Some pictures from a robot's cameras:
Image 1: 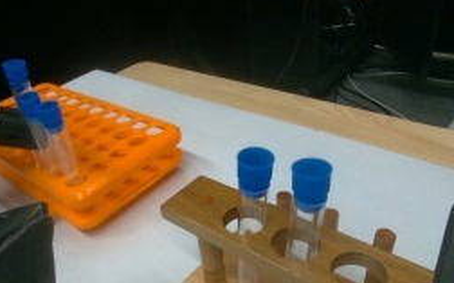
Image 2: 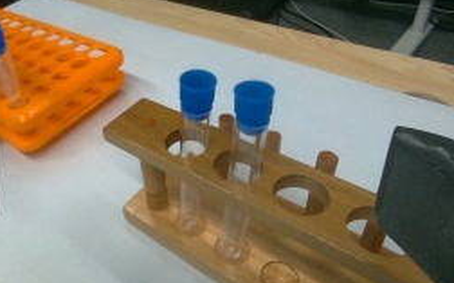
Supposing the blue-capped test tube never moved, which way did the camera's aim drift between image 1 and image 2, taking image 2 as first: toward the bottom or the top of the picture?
The top
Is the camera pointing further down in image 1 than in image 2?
No
